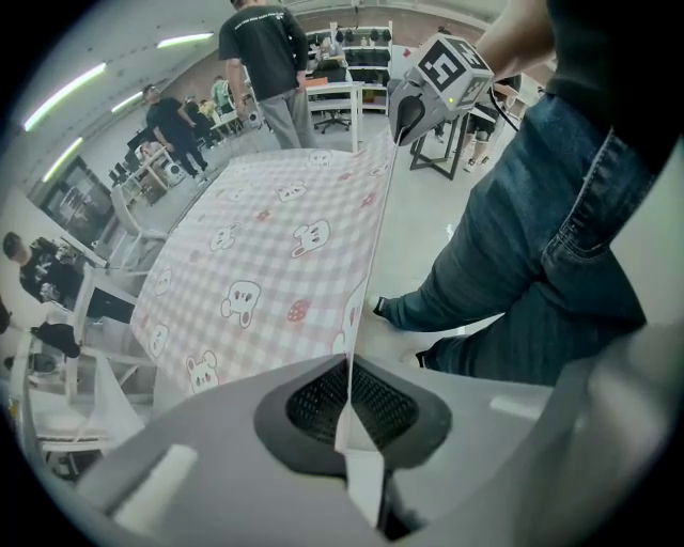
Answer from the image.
Input: How far is pixel 295,145 from where the picture was taken in millimeters? Tell me briefly.
Output: 1089 millimeters.
Input: How far back from the lens is pixel 279,237 in millimeters? Tell me briefly.
Output: 286 millimeters from the camera.
Input: Is it pixel 267,139 or pixel 316,338 that's farther from the camera? Tell me briefly.
Output: Pixel 267,139 is deeper.
Input: How far does pixel 257,161 lie from the point of view of this shot in millimeters? Tell me briefly.
Output: That's 448 millimeters.
Input: Of the two, pixel 429,236 and pixel 246,369, which is closest to the camera? Tell me briefly.
Output: That's pixel 246,369.
Input: Length of the straight line joining pixel 429,236 and pixel 257,161 in millimeters? Tell me briefly.
Output: Roughly 1076 millimeters.
